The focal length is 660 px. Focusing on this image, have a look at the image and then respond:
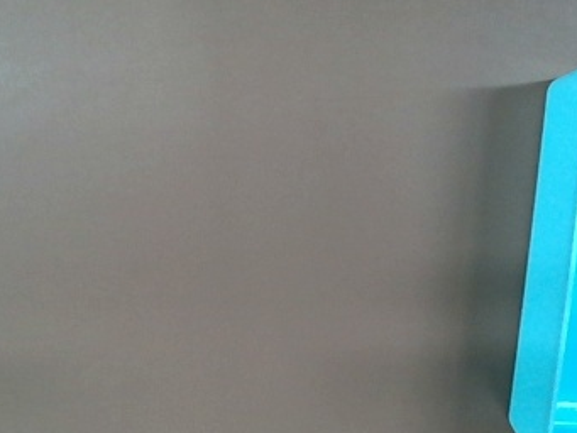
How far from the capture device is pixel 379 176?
1.804 feet

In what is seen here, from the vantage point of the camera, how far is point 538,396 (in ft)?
1.570

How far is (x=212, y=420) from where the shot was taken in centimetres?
57.0

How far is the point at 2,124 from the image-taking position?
0.541m

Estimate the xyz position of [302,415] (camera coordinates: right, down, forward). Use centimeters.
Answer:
(1.2, 17.5, 57.1)

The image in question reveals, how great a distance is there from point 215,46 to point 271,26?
0.048 meters

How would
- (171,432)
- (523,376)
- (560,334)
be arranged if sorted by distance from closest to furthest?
(560,334) < (523,376) < (171,432)

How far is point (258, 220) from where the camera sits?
1.812 feet

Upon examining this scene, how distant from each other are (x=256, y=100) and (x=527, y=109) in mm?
222

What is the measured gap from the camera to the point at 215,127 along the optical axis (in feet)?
1.784

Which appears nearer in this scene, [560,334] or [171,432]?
[560,334]

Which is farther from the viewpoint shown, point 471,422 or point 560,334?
point 471,422

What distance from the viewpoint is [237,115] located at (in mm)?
543

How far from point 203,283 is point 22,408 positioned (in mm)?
200

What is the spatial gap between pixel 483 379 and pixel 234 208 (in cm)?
26.2

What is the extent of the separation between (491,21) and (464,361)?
284 mm

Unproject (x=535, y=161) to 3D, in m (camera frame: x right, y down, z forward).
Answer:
(0.204, -0.045, 0.550)

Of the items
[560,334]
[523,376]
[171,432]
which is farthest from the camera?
[171,432]

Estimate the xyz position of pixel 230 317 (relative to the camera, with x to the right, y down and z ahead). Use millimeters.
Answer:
(-50, 87, 561)

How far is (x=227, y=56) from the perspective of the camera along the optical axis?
0.538 m

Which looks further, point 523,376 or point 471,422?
point 471,422

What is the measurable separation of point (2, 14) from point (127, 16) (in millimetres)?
103

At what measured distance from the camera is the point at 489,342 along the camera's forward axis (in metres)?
0.566
